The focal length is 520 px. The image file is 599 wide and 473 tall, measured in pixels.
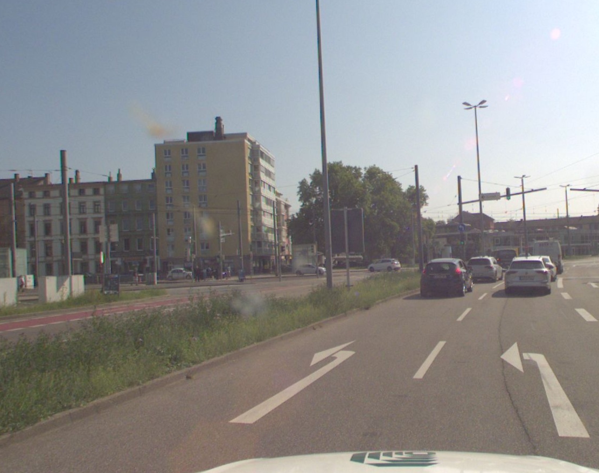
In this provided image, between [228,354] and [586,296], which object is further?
[586,296]

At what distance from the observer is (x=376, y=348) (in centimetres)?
865

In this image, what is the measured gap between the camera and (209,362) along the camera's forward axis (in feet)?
25.6

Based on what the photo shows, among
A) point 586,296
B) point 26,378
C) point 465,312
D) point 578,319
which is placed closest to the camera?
point 26,378

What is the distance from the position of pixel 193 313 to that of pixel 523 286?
1265cm

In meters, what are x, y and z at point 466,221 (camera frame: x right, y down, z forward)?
(12.24, -1.09, 36.39)

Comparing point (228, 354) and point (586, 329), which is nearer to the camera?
point (228, 354)

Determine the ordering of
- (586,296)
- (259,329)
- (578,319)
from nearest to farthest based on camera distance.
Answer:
(259,329) < (578,319) < (586,296)

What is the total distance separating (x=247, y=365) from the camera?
7838 mm

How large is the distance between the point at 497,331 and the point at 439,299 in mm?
7447

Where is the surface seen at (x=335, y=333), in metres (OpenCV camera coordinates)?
(0.81, 1.98, 10.69)

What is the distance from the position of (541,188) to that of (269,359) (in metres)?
32.1

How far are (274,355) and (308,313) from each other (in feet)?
11.5

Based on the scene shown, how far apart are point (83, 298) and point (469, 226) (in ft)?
82.1

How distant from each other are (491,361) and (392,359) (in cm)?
150

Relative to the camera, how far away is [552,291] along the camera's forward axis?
19.2 metres

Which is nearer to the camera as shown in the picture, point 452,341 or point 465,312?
point 452,341

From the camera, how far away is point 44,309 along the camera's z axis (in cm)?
2067

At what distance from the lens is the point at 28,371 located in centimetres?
551

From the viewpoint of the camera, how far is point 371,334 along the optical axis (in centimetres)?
1039

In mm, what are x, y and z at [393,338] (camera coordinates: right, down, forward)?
(1826, 1911, 9648)

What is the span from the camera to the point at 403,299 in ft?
59.7

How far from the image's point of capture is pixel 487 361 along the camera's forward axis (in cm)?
707
